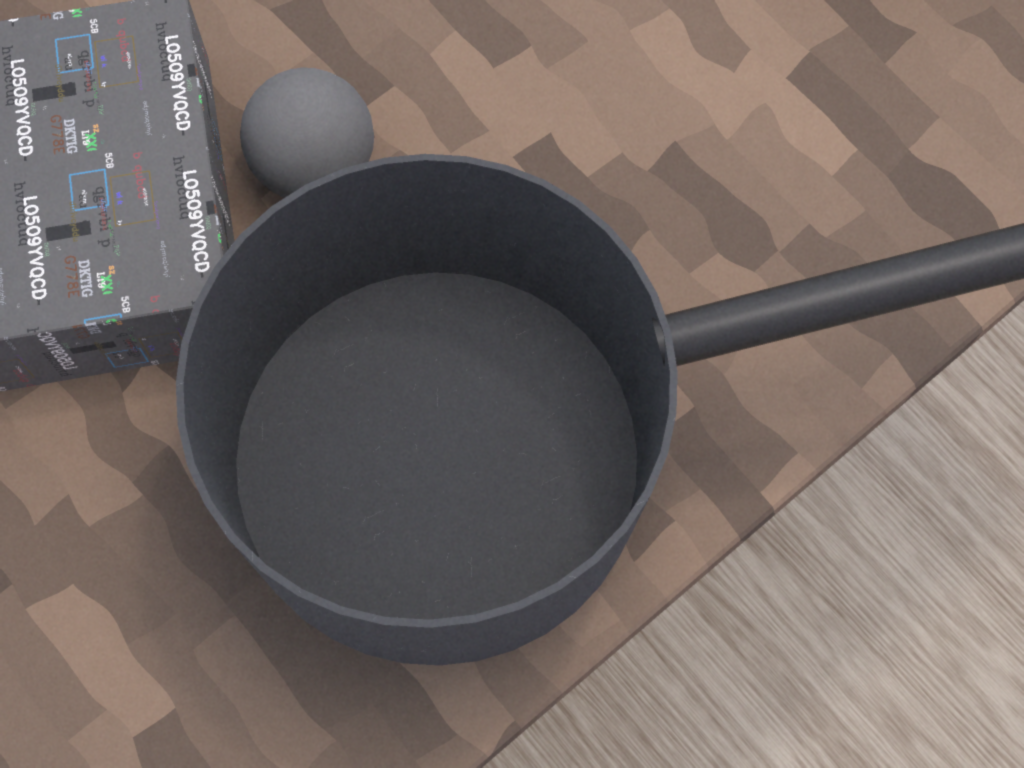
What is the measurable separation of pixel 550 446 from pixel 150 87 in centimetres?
25.2

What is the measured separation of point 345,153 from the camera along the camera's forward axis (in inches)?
27.44

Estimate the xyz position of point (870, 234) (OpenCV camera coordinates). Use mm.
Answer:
(179, -75, 740)

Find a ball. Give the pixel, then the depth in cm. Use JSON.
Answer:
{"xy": [304, 129], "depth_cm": 68.6}

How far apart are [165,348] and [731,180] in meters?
0.292

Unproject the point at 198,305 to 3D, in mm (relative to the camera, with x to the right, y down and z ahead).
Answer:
(-127, -32, 599)

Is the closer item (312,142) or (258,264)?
(258,264)

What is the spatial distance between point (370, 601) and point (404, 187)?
0.614 ft

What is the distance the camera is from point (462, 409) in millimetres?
703

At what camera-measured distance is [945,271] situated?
1.926ft

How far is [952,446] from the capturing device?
1.509 metres

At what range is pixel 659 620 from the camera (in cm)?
144.6

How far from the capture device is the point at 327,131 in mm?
689

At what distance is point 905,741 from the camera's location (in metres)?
1.411

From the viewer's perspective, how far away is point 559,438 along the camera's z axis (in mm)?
699

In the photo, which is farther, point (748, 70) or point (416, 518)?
point (748, 70)

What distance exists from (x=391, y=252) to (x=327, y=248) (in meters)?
0.039

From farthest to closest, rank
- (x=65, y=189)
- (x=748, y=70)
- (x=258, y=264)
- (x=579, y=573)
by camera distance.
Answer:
(x=748, y=70) > (x=65, y=189) > (x=258, y=264) > (x=579, y=573)
